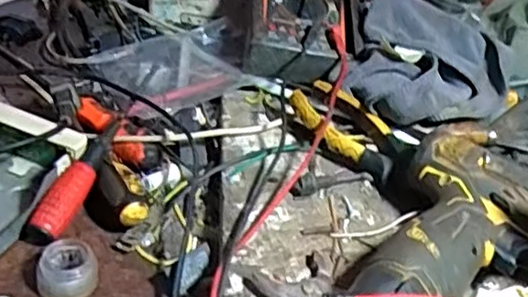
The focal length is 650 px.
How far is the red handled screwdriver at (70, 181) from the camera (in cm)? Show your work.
Edges: (120, 117), (34, 242)
Real size across the view ≈ 10.5 cm
Apparent size = √((120 - 34)² + (242 - 117)²) = 152 px
Depth = focal length × real size / apparent size = 650 × 10.5 / 152 = 44.9 cm
